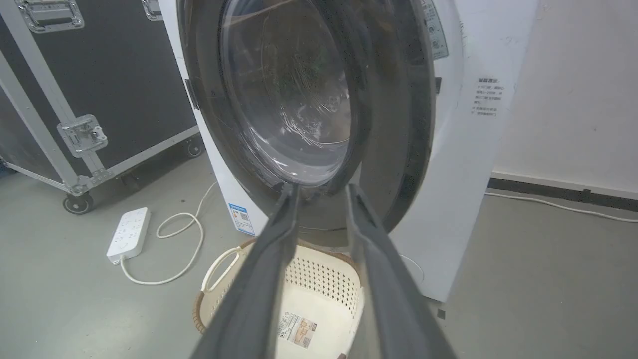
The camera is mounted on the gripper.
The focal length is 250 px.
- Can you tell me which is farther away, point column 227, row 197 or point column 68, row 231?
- point column 68, row 231
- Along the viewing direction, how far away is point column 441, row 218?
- approx. 42.1 cm
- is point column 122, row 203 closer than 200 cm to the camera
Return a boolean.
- true
